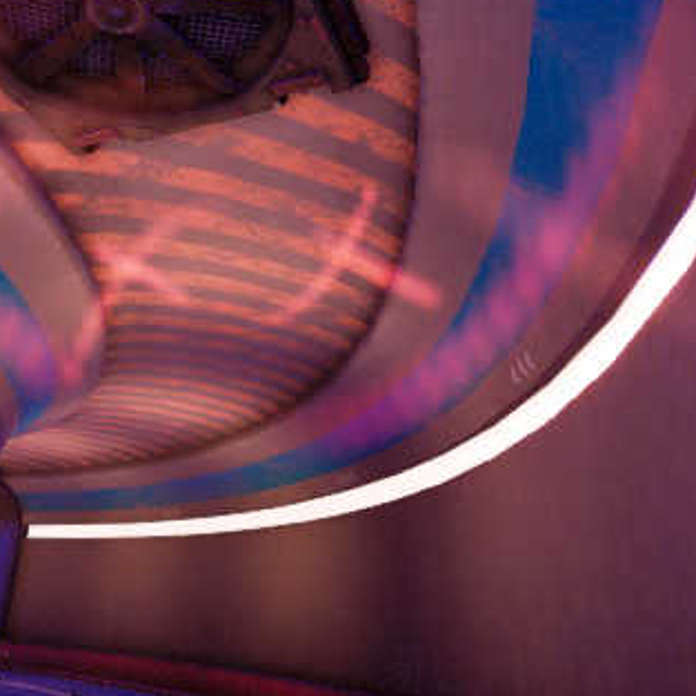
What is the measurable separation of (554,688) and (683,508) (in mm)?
7473

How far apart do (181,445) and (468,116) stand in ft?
98.2

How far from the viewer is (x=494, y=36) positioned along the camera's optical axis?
960 centimetres

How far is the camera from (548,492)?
1682cm

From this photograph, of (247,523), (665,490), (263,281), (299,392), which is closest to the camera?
(665,490)

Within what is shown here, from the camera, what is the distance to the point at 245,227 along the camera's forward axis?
677 inches

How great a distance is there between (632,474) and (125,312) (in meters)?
14.7

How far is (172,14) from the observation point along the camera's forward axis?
9.98m

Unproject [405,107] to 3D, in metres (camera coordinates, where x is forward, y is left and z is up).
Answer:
(12.46, -0.96, 4.29)

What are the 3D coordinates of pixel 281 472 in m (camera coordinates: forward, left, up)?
(34.30, 3.38, -5.68)

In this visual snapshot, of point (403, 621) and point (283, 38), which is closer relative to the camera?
point (283, 38)

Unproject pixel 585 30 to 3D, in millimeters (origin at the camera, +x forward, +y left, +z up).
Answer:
(8811, -2837, 3916)

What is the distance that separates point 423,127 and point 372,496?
19.9m

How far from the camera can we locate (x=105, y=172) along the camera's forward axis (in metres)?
14.5

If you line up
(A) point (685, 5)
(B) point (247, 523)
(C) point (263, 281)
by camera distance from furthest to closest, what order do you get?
1. (B) point (247, 523)
2. (C) point (263, 281)
3. (A) point (685, 5)

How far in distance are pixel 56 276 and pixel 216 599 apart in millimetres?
25760

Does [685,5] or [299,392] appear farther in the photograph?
[299,392]

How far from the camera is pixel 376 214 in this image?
1611cm

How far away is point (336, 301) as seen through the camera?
68.3ft

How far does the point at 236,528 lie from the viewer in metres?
38.9

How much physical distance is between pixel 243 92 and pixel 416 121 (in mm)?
3283

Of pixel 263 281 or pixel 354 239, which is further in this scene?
pixel 263 281

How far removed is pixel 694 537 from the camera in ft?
33.8
